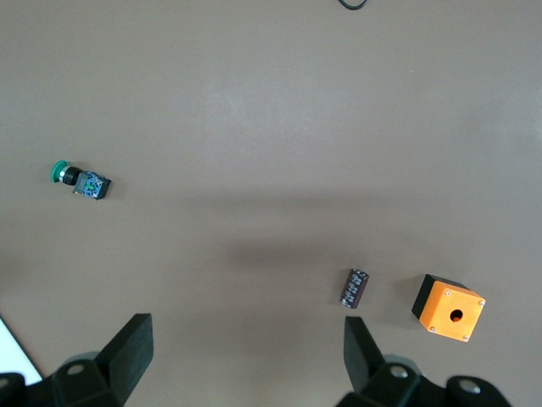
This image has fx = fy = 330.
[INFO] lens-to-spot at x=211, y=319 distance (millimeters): 582
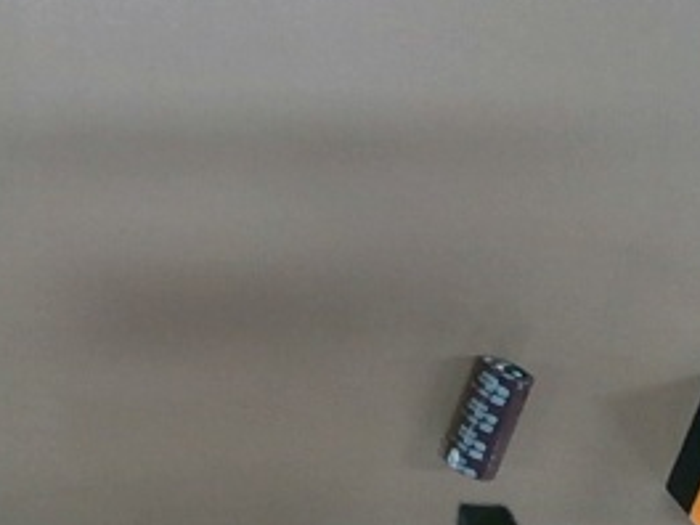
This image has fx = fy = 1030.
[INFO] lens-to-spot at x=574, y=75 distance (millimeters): 551
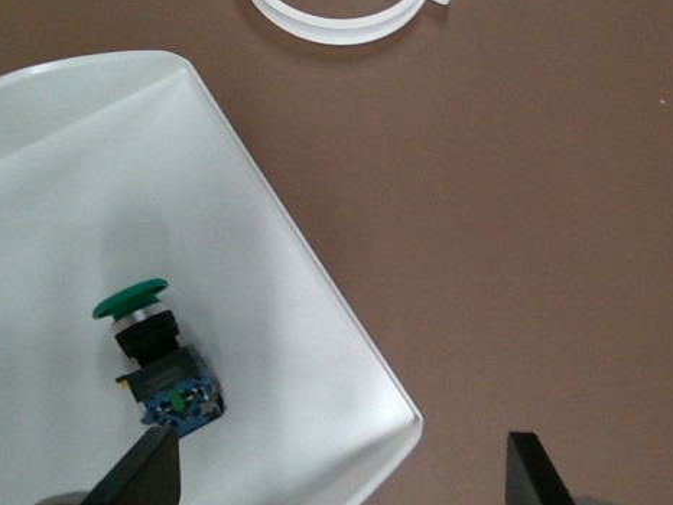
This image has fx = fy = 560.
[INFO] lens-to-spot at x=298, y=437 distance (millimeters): 317
